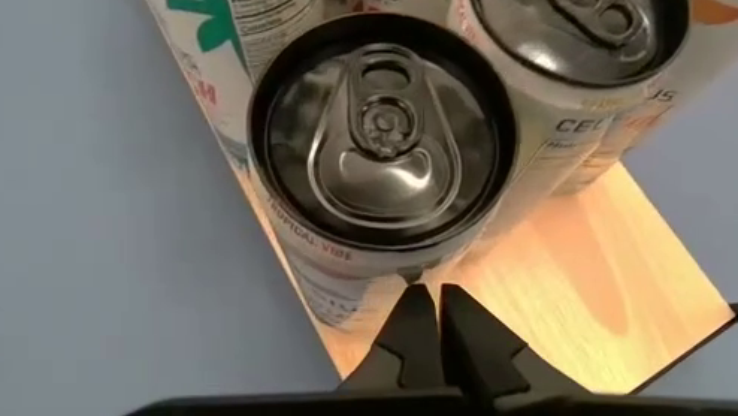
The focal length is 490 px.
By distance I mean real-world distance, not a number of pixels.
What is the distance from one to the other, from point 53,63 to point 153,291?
175 millimetres

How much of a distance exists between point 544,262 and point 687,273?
0.077 meters

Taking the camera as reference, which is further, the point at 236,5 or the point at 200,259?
the point at 200,259

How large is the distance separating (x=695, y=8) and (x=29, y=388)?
0.328 metres

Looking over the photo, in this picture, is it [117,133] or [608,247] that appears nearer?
[608,247]

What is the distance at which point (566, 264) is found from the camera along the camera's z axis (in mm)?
248

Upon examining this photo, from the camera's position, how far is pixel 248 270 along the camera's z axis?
0.279 m

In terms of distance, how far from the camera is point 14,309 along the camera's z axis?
269 mm

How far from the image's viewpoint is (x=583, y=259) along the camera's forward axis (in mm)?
250

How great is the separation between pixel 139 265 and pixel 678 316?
11.41 inches

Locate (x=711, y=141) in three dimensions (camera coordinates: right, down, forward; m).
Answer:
(0.257, -0.050, 0.349)

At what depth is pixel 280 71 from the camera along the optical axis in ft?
0.363

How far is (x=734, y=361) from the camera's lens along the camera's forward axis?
10.26 inches

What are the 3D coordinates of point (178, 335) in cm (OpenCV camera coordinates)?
(-10.1, 6.8, 26.1)

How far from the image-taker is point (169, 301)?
27.1 centimetres

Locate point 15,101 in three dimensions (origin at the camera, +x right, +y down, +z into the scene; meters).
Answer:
(-0.223, -0.067, 0.318)

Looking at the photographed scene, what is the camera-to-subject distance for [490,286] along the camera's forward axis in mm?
241

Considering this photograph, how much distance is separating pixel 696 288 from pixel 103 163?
343 millimetres

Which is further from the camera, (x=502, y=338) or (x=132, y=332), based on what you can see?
(x=132, y=332)

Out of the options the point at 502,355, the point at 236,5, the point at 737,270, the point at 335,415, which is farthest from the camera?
the point at 737,270

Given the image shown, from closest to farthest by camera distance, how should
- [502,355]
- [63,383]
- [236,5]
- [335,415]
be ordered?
1. [335,415]
2. [502,355]
3. [236,5]
4. [63,383]

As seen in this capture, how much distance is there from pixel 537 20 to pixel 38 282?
0.288m

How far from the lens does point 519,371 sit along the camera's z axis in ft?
0.214
